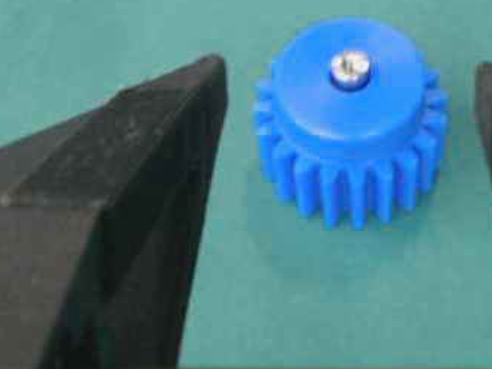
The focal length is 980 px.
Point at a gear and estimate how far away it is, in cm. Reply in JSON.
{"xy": [350, 119], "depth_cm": 30.4}
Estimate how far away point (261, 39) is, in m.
0.380
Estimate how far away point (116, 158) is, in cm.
10.8
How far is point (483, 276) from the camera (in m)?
0.319
